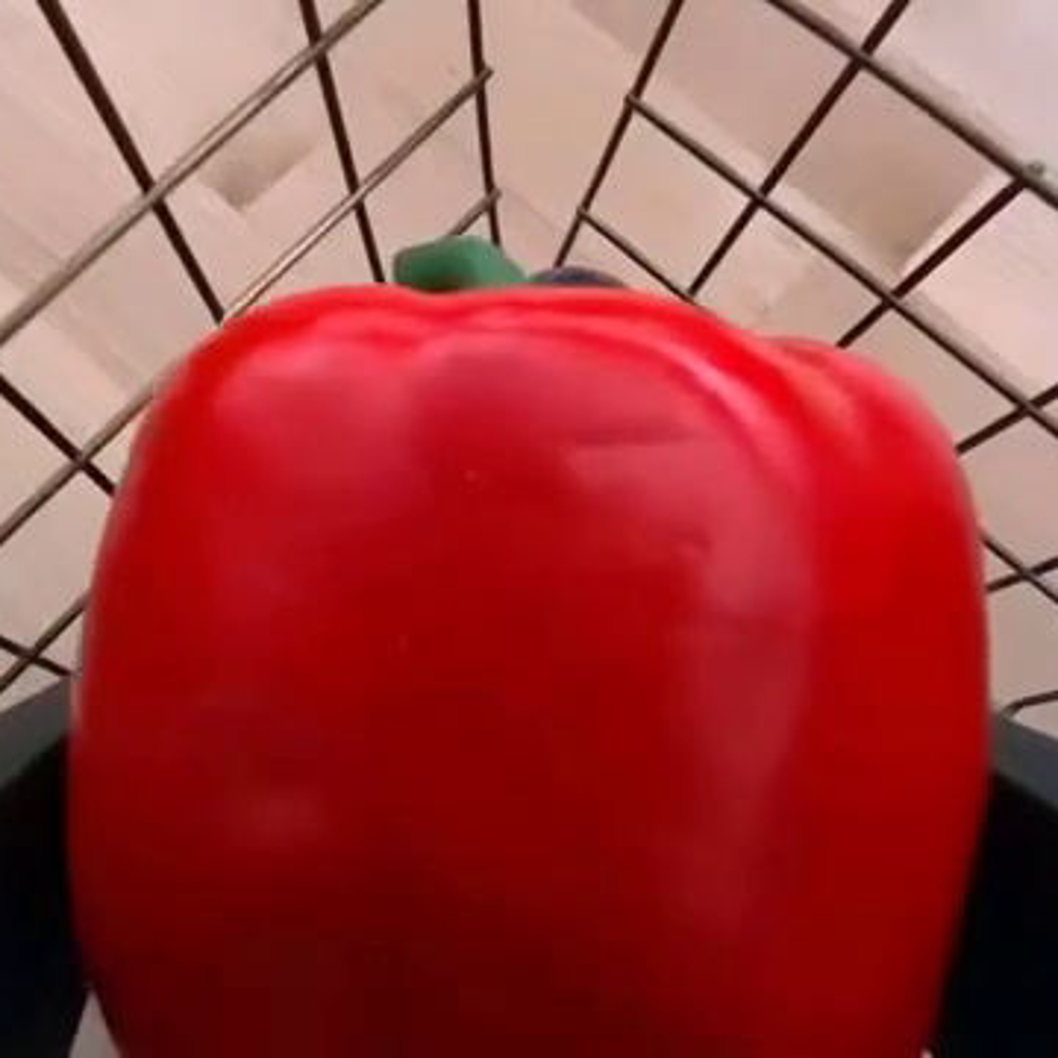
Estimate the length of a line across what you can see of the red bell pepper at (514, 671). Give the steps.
Actual span ~ 6.6 cm
Edges: (83, 671), (985, 671)
Span in pixels = 985 - 83 = 902 px
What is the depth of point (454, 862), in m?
0.062
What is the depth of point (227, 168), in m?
0.219
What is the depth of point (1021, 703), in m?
0.194
